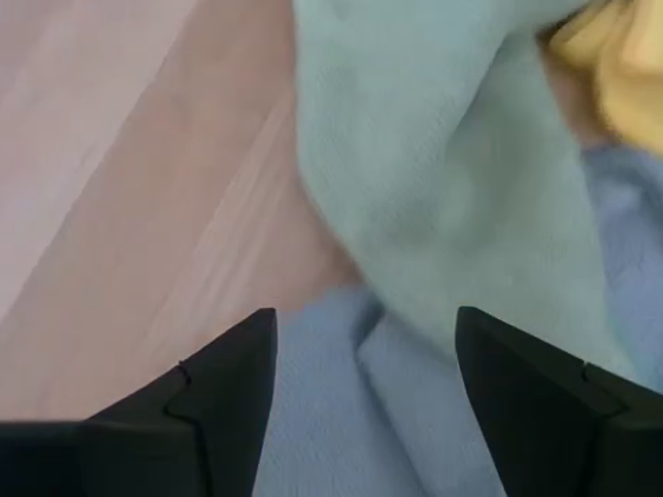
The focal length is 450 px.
[INFO] camera-to-spot at pixel 84,218 distance: 16 centimetres
[INFO] straight-line distance the spot at pixel 500,78 to the spot at pixel 366,189: 7 centimetres
[INFO] viewer distance to the spot at pixel 221,25: 18 centimetres
